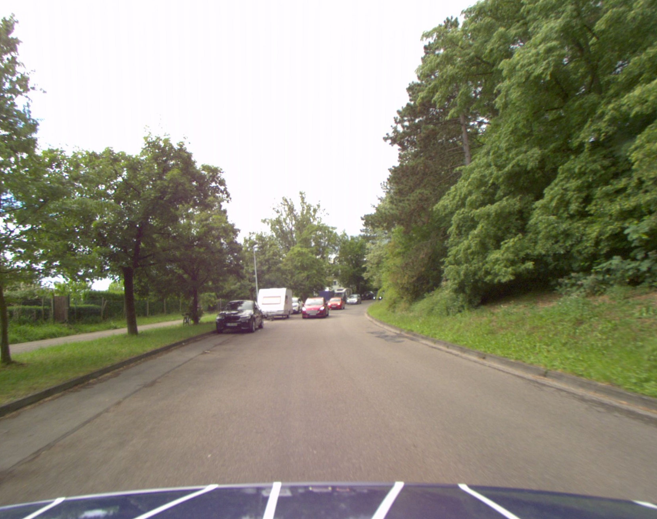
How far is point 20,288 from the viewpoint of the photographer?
8.11 meters

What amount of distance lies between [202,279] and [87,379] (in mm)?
15132

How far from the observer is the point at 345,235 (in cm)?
7238

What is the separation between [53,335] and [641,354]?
2194 cm

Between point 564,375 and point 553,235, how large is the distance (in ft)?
16.9

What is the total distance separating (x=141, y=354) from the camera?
383 inches

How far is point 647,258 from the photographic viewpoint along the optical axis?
945 centimetres

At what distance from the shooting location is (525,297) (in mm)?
14581

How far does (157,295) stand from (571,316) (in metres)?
18.4

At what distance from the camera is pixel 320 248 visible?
6828 centimetres

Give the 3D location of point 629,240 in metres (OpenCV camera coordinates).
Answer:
(6.96, -0.36, 9.85)

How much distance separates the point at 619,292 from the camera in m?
10.1

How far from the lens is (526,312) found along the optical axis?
1245 cm

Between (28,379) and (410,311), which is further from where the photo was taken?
(410,311)

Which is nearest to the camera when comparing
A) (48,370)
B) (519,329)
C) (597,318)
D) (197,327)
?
(48,370)

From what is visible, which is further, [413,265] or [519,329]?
[413,265]

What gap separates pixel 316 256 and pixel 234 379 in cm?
5888

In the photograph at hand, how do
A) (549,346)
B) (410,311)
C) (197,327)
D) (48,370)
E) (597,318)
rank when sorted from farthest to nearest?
(410,311), (197,327), (597,318), (549,346), (48,370)

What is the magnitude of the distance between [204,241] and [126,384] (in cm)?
979

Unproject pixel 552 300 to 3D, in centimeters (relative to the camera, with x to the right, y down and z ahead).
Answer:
(712, 142, 1293)

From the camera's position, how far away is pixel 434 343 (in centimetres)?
1253

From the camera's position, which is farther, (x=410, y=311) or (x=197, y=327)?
(x=410, y=311)

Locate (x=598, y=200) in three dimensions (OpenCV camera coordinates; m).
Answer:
(6.72, -1.42, 10.63)
